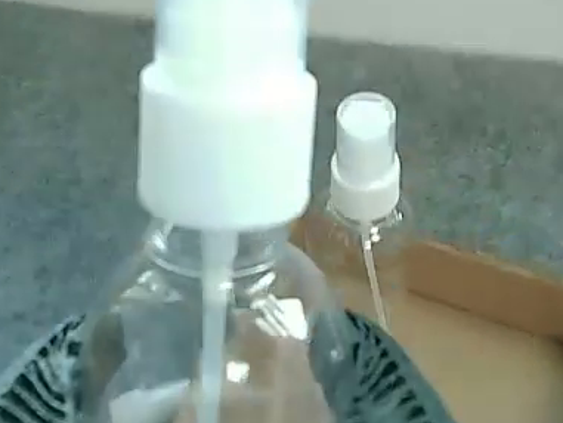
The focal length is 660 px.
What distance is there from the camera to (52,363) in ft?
0.330

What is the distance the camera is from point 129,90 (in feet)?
1.351

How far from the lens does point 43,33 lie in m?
0.451

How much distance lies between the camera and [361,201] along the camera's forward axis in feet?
0.708

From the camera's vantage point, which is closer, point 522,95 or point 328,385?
point 328,385

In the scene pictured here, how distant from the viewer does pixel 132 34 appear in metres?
0.444

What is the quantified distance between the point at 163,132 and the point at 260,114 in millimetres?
13

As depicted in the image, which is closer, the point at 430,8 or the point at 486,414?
the point at 486,414

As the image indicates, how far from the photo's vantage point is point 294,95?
0.279 ft

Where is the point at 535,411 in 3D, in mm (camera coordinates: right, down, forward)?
(103, 82, 282)

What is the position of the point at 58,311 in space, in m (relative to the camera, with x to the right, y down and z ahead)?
(-0.109, 0.049, 0.322)

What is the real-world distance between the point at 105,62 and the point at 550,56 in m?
0.276

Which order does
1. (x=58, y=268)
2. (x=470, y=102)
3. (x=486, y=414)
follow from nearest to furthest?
(x=486, y=414) → (x=58, y=268) → (x=470, y=102)

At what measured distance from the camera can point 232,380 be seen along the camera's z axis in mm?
99

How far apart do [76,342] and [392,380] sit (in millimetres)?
50

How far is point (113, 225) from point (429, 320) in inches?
6.60

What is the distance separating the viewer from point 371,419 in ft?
0.316

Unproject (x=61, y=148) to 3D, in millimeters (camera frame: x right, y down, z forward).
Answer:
(-130, -37, 386)

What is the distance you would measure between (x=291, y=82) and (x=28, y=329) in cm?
27.3

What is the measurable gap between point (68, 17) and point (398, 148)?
0.833 feet

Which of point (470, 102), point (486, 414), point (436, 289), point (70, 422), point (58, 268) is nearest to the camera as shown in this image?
point (70, 422)

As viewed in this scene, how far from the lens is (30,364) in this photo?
0.098m

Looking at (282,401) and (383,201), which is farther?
(383,201)
